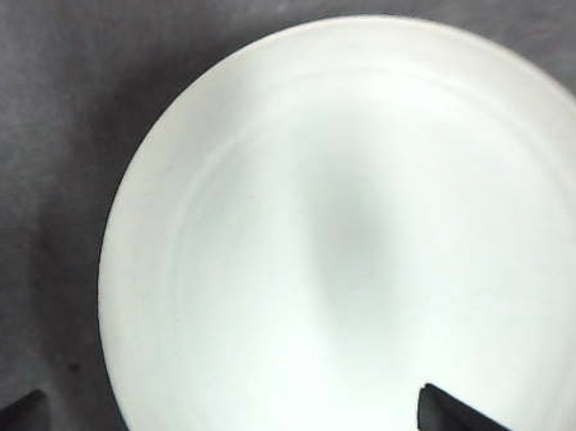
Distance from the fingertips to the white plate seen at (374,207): 13.0 cm.
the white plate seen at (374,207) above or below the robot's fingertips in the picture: Above.
